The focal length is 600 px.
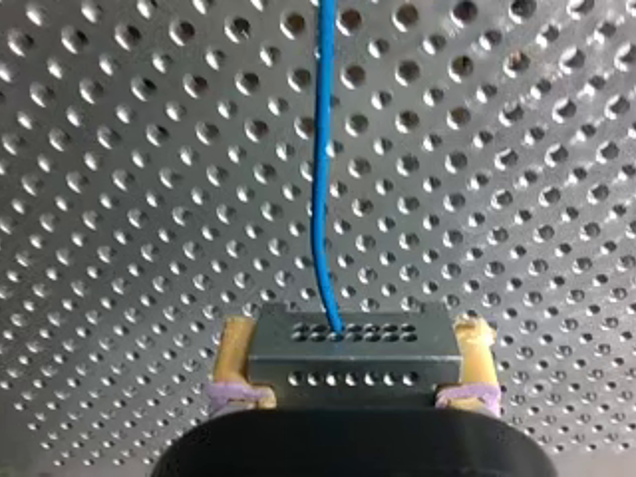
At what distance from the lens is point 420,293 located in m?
0.290

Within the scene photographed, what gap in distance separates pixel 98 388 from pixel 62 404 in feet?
0.096

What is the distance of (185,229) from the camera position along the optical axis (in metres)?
0.274

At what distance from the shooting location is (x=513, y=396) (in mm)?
338

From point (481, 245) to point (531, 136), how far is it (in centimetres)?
5.5

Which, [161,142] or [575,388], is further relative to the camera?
[575,388]

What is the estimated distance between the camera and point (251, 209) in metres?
0.266

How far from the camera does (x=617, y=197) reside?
25.1 cm

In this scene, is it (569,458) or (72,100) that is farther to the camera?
(569,458)

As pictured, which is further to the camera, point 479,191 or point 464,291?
point 464,291

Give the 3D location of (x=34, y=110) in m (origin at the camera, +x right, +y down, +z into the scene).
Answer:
(-0.111, -0.050, 0.243)

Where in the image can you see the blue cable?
(322,169)

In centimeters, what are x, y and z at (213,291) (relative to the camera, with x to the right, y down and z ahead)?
(-5.1, 2.6, 29.6)

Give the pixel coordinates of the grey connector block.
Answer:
[352, 348]

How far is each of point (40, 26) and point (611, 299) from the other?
0.894ft

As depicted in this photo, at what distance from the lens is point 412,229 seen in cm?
26.7

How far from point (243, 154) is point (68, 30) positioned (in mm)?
76

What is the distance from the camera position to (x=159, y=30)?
0.725 feet

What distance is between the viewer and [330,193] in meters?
0.259
